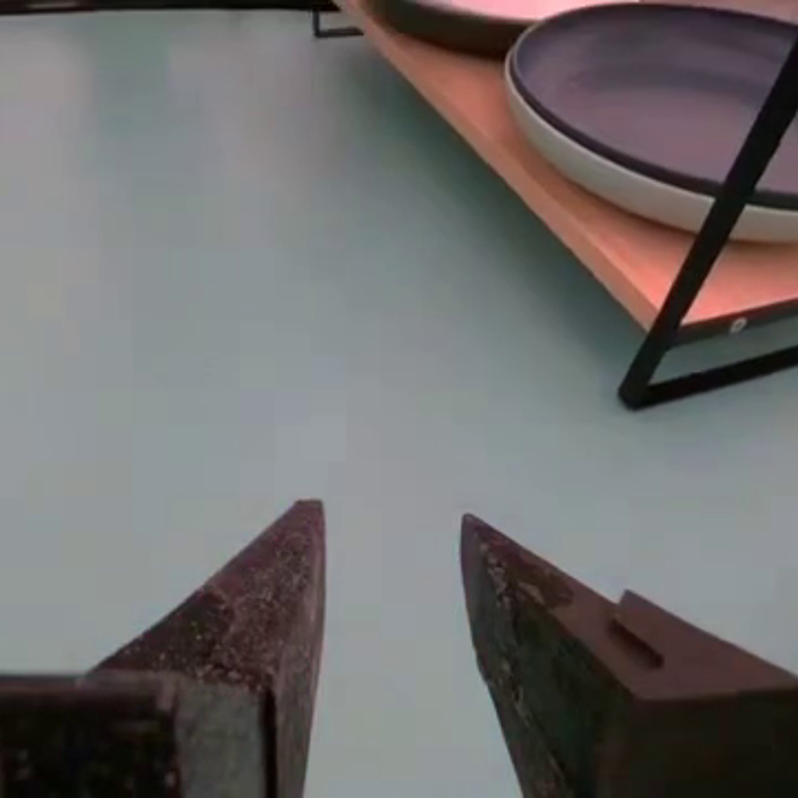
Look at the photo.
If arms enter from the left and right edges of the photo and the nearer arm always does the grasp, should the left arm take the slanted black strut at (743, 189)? no
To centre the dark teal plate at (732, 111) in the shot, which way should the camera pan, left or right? right
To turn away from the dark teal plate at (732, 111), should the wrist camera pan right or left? left
